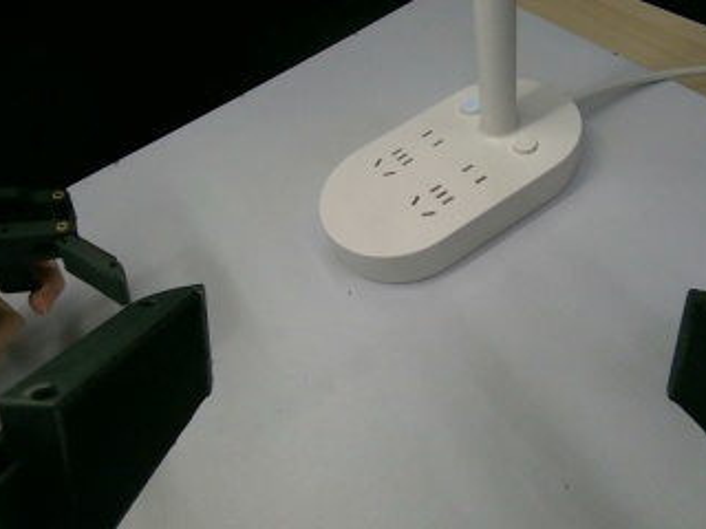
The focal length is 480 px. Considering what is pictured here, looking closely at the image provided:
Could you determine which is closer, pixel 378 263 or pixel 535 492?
pixel 535 492

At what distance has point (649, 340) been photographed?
22.9 cm

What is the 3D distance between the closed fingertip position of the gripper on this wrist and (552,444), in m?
0.151

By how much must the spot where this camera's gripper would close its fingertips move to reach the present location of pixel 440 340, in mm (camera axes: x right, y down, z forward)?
(31, 36, 151)

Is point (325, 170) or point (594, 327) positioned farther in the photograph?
point (325, 170)

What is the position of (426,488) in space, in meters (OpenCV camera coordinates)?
(0.035, 0.105, 0.222)

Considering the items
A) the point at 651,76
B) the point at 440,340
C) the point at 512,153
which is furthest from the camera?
the point at 651,76

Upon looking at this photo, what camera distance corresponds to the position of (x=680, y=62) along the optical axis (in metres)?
0.363

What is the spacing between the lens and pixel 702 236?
9.88 inches

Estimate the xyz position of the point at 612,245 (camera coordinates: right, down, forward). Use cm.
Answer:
(14.9, -1.1, 26.4)

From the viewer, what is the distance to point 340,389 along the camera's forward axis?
0.264 meters

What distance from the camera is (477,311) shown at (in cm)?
26.5

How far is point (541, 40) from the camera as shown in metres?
0.389

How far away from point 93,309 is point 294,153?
186 millimetres

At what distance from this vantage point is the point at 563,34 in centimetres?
38.6

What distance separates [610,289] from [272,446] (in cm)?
20.0

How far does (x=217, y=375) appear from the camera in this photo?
0.957ft

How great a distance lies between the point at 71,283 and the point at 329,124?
0.762 feet

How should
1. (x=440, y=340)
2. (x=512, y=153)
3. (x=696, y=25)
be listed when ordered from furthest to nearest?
(x=696, y=25) → (x=512, y=153) → (x=440, y=340)

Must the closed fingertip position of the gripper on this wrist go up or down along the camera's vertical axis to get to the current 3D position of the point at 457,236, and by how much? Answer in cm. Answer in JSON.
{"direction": "up", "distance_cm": 2.2}

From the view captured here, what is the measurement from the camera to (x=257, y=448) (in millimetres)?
258

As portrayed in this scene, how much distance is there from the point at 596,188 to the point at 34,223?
1.040ft

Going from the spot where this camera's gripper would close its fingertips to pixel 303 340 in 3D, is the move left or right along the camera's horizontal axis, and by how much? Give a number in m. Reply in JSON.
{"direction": "left", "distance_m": 0.046}

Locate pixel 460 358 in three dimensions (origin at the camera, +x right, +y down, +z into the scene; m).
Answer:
(0.057, 0.050, 0.253)

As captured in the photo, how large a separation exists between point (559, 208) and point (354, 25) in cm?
33.9

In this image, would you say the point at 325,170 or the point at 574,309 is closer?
the point at 574,309

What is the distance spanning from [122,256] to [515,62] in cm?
30.8
